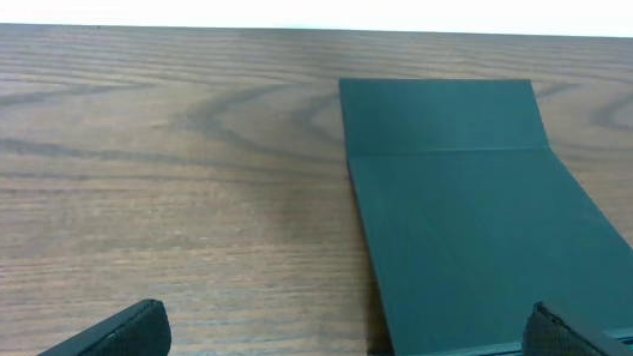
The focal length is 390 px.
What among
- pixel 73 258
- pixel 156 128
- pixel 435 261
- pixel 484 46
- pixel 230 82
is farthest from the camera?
pixel 484 46

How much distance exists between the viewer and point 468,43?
15.86 inches

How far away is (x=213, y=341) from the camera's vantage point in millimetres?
283

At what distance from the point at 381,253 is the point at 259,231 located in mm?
103

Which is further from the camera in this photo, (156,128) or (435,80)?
(435,80)

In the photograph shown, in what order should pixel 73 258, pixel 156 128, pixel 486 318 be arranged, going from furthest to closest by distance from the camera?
pixel 156 128 → pixel 73 258 → pixel 486 318

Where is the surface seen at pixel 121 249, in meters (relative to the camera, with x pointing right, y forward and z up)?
(-0.146, 0.300, -0.054)

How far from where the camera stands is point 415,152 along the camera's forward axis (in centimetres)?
34.8

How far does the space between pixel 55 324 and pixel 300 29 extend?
1.043 ft

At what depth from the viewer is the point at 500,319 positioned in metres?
0.229

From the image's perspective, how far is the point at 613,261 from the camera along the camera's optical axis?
264 millimetres

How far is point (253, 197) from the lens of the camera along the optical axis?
0.323 m

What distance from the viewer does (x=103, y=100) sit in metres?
0.343

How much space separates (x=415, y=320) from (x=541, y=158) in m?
0.221

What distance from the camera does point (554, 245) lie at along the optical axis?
0.274 meters

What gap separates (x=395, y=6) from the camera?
37.6 centimetres

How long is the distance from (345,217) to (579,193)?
201 millimetres

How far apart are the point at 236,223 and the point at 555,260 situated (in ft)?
0.787

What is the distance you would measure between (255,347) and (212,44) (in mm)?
268

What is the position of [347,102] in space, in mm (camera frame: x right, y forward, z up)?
(29, 362, 70)

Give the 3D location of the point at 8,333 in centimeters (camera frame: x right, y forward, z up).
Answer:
(-20.8, 27.5, -10.6)

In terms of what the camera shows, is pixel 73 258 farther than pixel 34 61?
No

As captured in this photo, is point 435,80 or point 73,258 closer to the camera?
point 73,258
